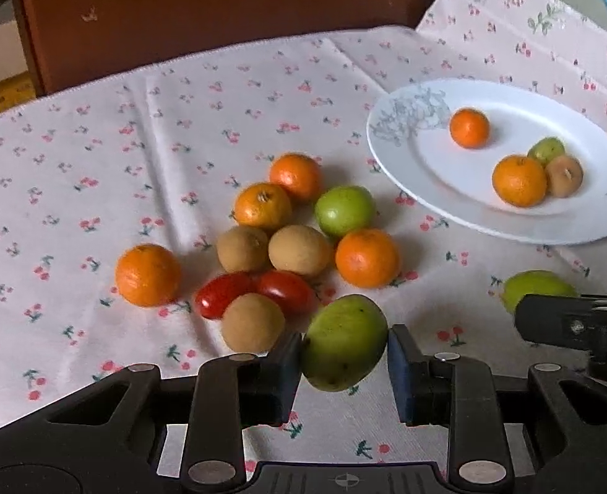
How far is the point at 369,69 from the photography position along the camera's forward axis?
1.357ft

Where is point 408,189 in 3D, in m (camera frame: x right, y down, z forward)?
(0.062, -0.033, 0.266)

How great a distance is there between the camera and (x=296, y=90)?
0.38 meters

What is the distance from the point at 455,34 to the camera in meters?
0.45

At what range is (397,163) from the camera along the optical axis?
11.35 inches

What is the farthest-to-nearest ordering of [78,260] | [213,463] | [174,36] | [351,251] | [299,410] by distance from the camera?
[174,36] > [78,260] > [351,251] > [299,410] > [213,463]

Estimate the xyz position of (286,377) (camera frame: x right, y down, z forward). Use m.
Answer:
(-0.005, 0.033, 0.114)

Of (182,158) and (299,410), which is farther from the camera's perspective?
(182,158)

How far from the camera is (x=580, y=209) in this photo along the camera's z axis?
10.30 inches

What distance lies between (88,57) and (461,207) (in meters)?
0.37

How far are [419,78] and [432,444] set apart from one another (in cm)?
33.7

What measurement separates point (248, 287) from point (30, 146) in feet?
0.85

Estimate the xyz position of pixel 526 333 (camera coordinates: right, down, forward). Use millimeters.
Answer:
(89, 36, 168)

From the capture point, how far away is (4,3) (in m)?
0.61

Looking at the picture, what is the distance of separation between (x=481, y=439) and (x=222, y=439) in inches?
1.71

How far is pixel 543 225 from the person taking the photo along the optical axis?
24.8cm

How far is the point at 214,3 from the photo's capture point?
402 mm

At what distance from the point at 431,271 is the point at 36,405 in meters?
0.21

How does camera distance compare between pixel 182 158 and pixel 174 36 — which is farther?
pixel 174 36

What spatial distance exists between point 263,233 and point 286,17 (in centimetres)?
30.6

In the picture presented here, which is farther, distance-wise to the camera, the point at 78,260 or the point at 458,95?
the point at 458,95

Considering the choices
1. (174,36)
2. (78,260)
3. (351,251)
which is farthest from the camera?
(174,36)

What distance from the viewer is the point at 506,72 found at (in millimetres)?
406
